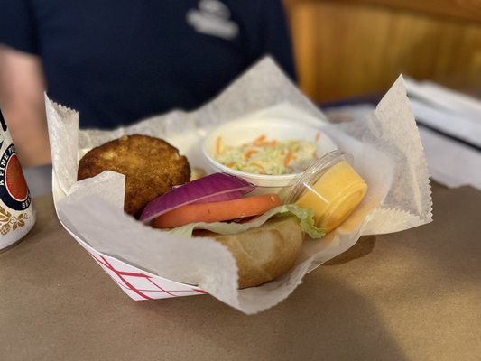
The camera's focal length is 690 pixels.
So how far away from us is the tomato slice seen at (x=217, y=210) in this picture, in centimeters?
43.4cm
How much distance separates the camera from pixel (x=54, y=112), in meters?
0.460m
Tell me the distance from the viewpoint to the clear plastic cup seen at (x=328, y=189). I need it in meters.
0.457m
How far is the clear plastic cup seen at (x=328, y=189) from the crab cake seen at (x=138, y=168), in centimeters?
13.4cm
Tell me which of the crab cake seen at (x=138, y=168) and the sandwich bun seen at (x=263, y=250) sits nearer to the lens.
The sandwich bun
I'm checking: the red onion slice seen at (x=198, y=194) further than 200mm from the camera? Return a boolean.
True
